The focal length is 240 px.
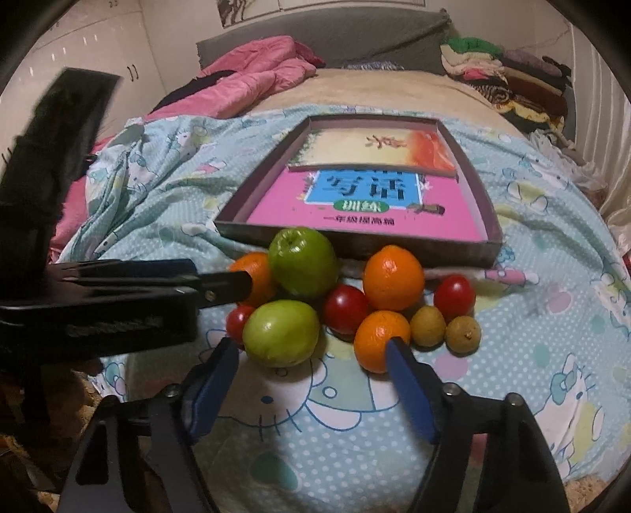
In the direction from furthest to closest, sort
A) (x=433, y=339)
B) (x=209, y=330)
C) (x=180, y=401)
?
(x=209, y=330), (x=433, y=339), (x=180, y=401)

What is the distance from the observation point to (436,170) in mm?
229

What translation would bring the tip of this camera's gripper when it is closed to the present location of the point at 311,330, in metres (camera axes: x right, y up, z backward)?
(-0.002, 0.005, -0.009)

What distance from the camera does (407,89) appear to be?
0.607 meters

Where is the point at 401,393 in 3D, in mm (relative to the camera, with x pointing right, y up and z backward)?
(38, -49, -89)

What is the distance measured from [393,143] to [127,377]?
39.1cm

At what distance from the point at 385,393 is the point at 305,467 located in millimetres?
63

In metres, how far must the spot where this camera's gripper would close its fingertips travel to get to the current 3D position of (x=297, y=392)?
0.034

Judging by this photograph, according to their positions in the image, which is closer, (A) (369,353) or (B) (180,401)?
(B) (180,401)

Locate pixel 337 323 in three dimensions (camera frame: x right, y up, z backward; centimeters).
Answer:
(1.5, -3.0, -14.9)

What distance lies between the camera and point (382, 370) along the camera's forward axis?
0.128 m

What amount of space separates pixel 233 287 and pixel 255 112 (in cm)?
65.5

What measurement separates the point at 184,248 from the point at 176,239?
19 millimetres

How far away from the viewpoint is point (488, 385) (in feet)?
0.349

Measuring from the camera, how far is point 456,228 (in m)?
0.178

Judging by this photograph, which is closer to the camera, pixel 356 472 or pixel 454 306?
pixel 356 472

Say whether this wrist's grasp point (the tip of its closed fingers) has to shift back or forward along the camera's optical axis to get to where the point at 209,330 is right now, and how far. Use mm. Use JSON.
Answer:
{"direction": "forward", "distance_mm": 35}

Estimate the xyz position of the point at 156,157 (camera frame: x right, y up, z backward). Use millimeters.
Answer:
(-294, 224, -344)

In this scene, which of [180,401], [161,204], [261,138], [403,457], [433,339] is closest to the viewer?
[180,401]

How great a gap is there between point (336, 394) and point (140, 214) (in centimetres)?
33.6

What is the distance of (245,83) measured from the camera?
602mm

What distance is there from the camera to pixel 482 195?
16.7 cm

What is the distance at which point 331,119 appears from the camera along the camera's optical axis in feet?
1.141

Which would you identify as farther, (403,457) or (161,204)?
(161,204)

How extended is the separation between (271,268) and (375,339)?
0.253 feet

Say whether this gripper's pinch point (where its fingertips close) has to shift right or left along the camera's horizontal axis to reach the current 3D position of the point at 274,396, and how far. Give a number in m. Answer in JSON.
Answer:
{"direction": "left", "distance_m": 0.024}

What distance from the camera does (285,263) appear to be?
14.4 centimetres
